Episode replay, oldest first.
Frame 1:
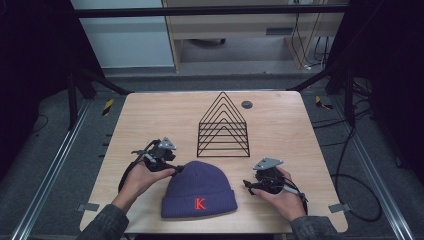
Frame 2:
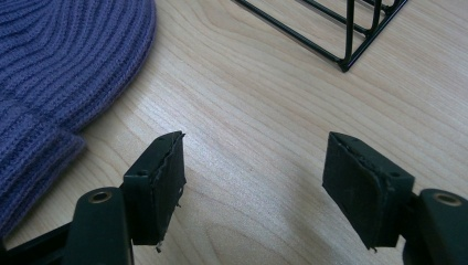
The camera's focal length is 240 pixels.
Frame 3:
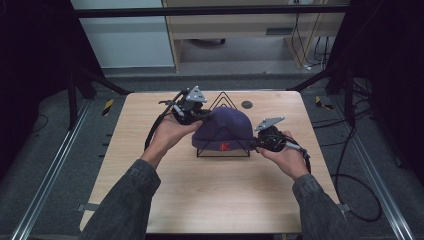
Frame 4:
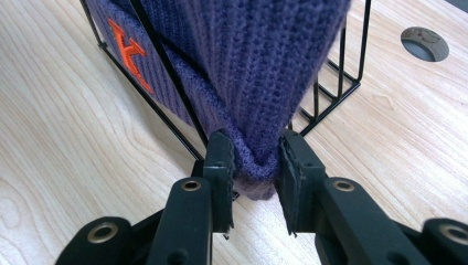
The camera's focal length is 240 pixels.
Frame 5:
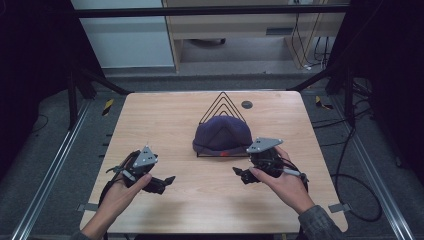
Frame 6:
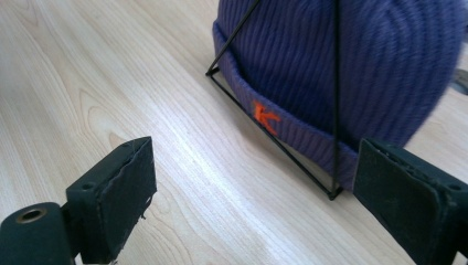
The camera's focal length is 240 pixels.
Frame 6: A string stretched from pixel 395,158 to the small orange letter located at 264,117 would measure 149 mm.
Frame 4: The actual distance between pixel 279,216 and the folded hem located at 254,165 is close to 105 mm.
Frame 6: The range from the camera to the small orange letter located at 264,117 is 222 mm.
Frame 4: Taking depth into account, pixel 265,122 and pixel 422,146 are 194 mm apart.
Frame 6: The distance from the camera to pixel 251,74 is 222 mm.
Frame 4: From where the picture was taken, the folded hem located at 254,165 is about 80 mm away.
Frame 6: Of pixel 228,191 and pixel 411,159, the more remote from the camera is pixel 228,191.
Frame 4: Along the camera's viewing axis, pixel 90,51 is 225 mm out.
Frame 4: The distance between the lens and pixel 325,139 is 197 mm.
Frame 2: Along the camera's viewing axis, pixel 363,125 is 131 mm out.
